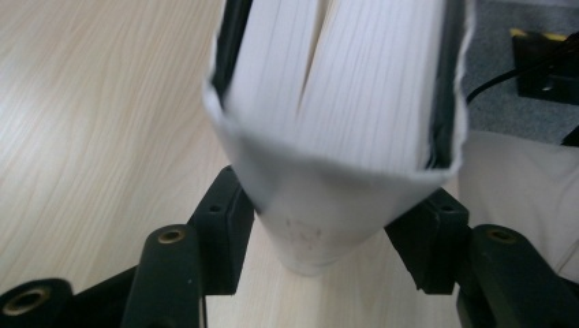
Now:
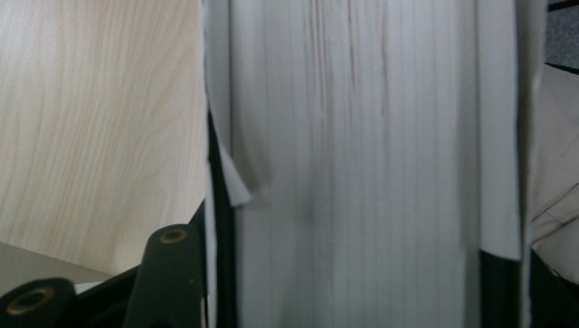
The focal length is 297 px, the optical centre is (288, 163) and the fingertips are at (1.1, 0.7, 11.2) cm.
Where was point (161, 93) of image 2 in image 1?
[179, 152]
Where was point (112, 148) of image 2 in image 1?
[125, 201]
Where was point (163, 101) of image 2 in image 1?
[180, 159]
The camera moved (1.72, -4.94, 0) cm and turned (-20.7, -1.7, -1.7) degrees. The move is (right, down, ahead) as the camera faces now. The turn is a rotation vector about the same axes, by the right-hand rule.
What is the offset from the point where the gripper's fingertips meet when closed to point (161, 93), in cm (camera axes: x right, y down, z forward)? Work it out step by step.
Same point in image 1: (179, 152)
Lens distortion: small
With the camera's turn undone = (179, 152) rotated by (20.7, 1.7, 1.7) degrees = (182, 35)
Parallax in y = 35 - 93 = -58 px
Pixels from centre = 35 - 163 = -128 px
Depth = (focal length * move down - pixels from centre * move ahead) / parallax = (297 * (-4.94) - (-128) * 0) / (-58) = (-1467.18 - 0) / (-58) = -1467.18 / (-58) = 25.3 cm
Right of the camera = (x - centre x) * depth / focal length = (161 - 288) * 25.3 / 297 = -10.8 cm
Down from the camera = (y - centre y) * depth / focal length = (93 - 163) * 25.3 / 297 = -6.0 cm
Offset = (right, down, depth) - fingertips = (-10.8, -6.0, 25.3) - (1.1, 0.7, 11.2) = (-11.9, -6.7, 14.1) cm
Would closing now pinch that exact spot? no
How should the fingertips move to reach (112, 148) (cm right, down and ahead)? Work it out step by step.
Same point in image 1: (125, 201)
Lens distortion: small
With the camera's turn undone = (125, 201) rotated by (20.7, 1.7, 1.7) degrees = (133, 88)
Parallax in y = 88 - 148 = -60 px
Pixels from centre = 88 - 163 = -75 px
Depth = (focal length * move down - pixels from centre * move ahead) / parallax = (297 * (-4.94) - (-75) * 0) / (-60) = (-1467.18 - 0) / (-60) = -1467.18 / (-60) = 24.5 cm
Right of the camera = (x - centre x) * depth / focal length = (112 - 288) * 24.5 / 297 = -14.5 cm
Down from the camera = (y - centre y) * depth / focal length = (148 - 163) * 24.5 / 297 = -1.2 cm
Offset = (right, down, depth) - fingertips = (-14.5, -1.2, 24.5) - (1.1, 0.7, 11.2) = (-15.6, -1.9, 13.3) cm
Would closing now pinch that exact spot? no
